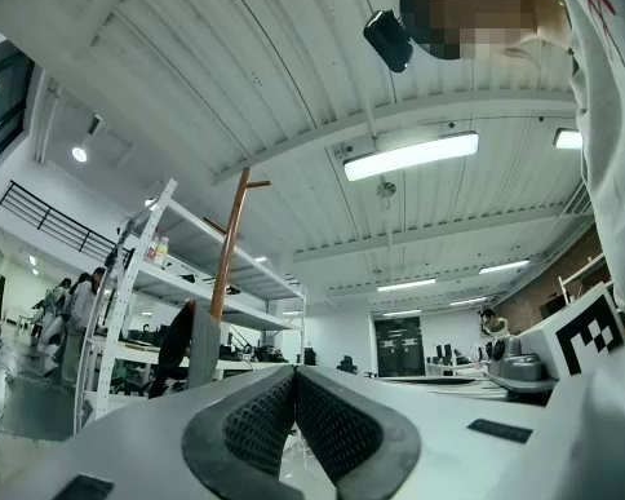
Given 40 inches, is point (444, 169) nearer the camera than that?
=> No
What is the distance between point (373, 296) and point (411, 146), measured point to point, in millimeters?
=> Approx. 4214 millimeters
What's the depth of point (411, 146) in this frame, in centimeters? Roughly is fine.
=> Approx. 146 centimeters
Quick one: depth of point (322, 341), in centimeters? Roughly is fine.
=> Approx. 487 centimeters
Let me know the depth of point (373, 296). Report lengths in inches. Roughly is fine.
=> Approx. 198 inches
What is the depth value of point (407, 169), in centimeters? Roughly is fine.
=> Approx. 207 centimeters
